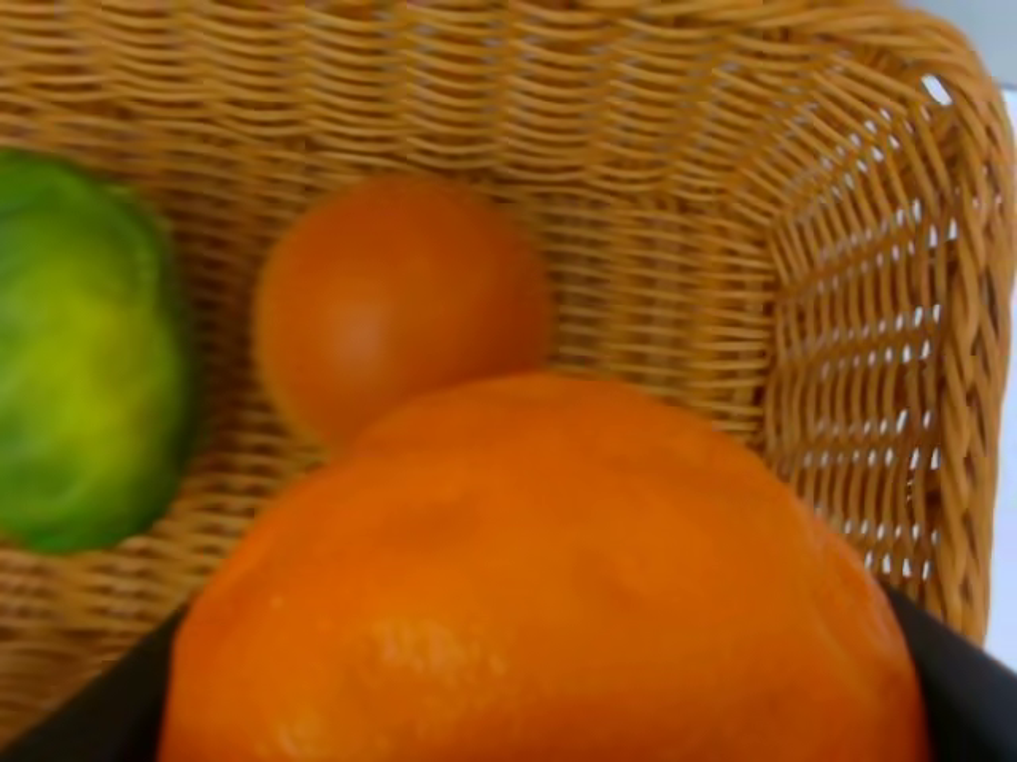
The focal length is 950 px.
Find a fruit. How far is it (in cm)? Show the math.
Position in the image: (97, 356)
Edge pixels: (97, 178), (97, 546)
Size in the image = 546 - 178 = 368 px
Actual size ≈ 7.8 cm
Depth = focal length * actual size / size in the image = 950 * 7.8 / 368 = 20.1 cm
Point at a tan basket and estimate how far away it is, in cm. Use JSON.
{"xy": [765, 186], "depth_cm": 25.3}
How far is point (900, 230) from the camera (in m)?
0.223
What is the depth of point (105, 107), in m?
0.241
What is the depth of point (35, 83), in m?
0.235
